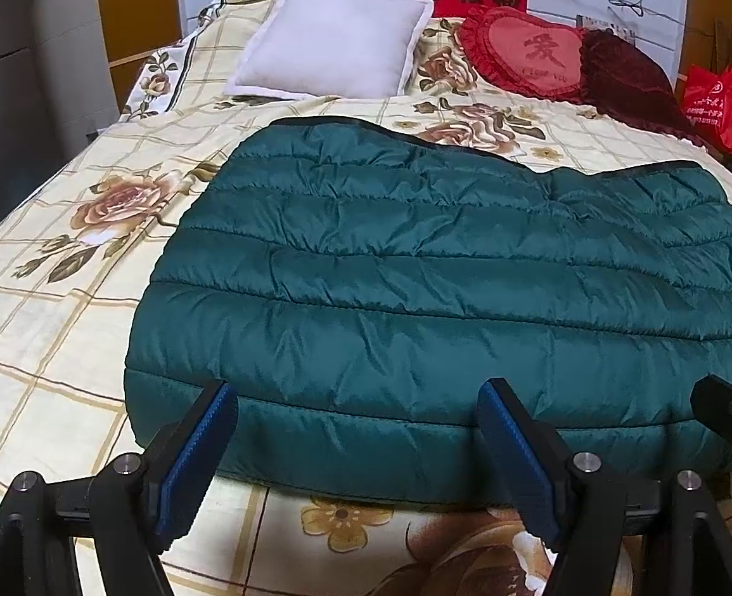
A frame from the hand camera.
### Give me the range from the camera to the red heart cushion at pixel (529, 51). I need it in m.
0.888 m

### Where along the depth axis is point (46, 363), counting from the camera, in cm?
23.9 cm

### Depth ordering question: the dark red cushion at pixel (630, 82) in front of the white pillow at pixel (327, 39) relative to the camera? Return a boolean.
false

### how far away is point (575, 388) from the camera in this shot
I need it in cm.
13.5 cm

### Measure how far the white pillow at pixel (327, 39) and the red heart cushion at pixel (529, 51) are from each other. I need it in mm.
604 mm

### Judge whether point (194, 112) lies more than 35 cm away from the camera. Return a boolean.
true

